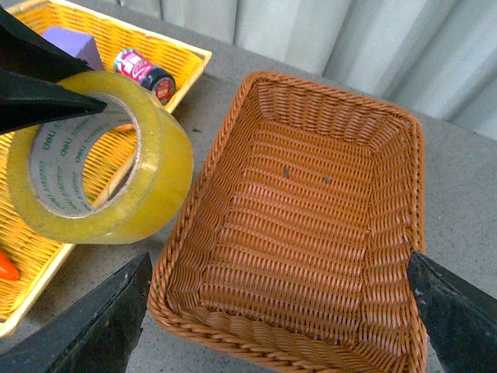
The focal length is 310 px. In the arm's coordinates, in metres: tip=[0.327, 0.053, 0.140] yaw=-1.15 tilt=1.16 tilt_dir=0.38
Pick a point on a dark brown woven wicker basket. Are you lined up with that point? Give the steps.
Dark brown woven wicker basket: at (280, 273)
Spot straight below the gripper: (235, 348)
Offset right in the image ≈ 0.048 m
Offset up in the image ≈ 0.080 m
Image right, in the arm's axes = (cos(yaw), sin(yaw)) = (cos(-1.15), sin(-1.15)) = (0.408, -0.913)
Image up, in the arm's axes = (-sin(yaw), cos(yaw)) = (0.913, 0.408)
Move = offset right * image right + offset up * image up = 0.048 * (0.408, -0.913) + 0.080 * (0.913, 0.408) = (0.093, -0.011) m
New position = tip + move = (0.327, 0.053) + (0.093, -0.011) = (0.420, 0.042) m
Length of the move = sqrt(0.093^2 + (-0.011)^2) = 0.094 m
Lined up (within 0.02 m)? 0.094 >= 0.02, so no
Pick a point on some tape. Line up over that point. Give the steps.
Tape: at (47, 155)
Spot straight below the gripper: (235, 348)
Offset right in the image ≈ -0.136 m
Offset up in the image ≈ 0.097 m
Image right, in the arm's axes = (cos(yaw), sin(yaw)) = (cos(-1.15), sin(-1.15)) = (0.408, -0.913)
Image up, in the arm's axes = (-sin(yaw), cos(yaw)) = (0.913, 0.408)
Move = offset right * image right + offset up * image up = -0.136 * (0.408, -0.913) + 0.097 * (0.913, 0.408) = (0.033, 0.164) m
New position = tip + move = (0.327, 0.053) + (0.033, 0.164) = (0.360, 0.217) m
Length of the move = sqrt(0.033^2 + 0.164^2) = 0.167 m
Lined up before the move (within 0.02 m)? 0.167 >= 0.02, so no
